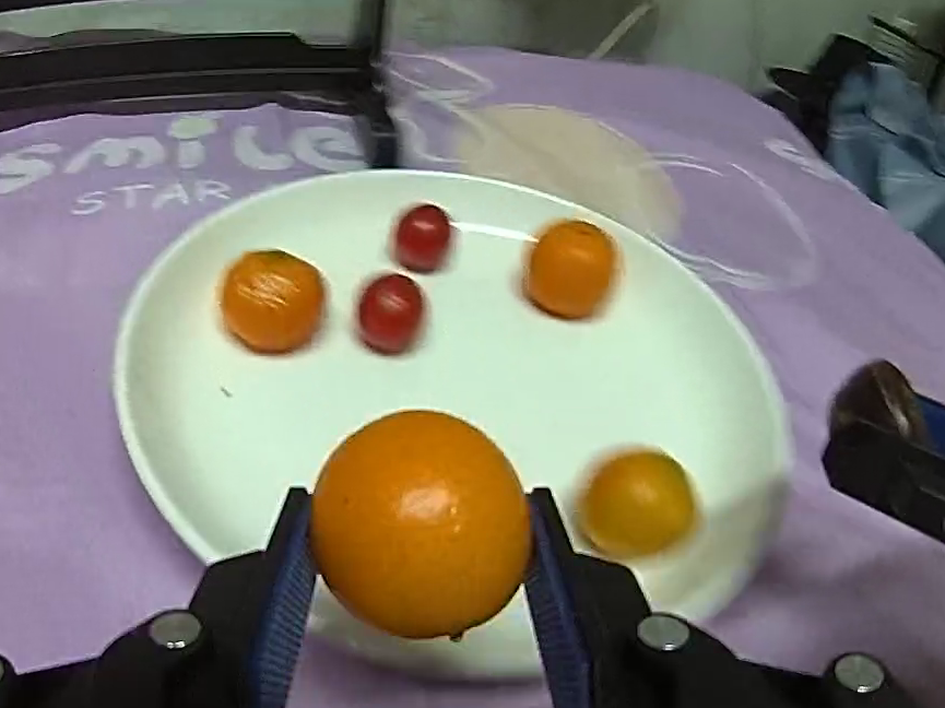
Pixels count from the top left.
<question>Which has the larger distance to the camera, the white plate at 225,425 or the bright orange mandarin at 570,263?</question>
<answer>the bright orange mandarin</answer>
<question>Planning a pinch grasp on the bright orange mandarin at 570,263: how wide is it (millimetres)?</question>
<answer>Approximately 39 millimetres.</answer>
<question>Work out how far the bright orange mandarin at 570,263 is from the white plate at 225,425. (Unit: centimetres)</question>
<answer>approx 16 centimetres</answer>
